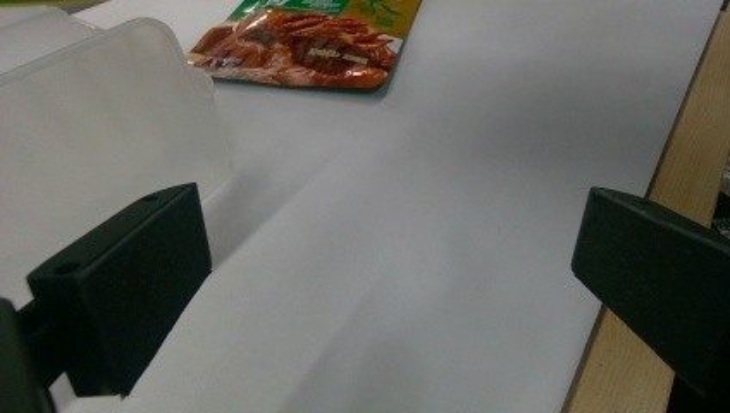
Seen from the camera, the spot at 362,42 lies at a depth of 0.279 meters.
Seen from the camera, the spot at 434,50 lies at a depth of 0.285 meters.
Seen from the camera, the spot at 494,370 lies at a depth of 0.135 meters.
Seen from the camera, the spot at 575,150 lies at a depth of 0.208 meters.
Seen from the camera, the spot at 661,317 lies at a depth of 0.072 meters.
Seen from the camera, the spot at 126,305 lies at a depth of 0.063 meters.
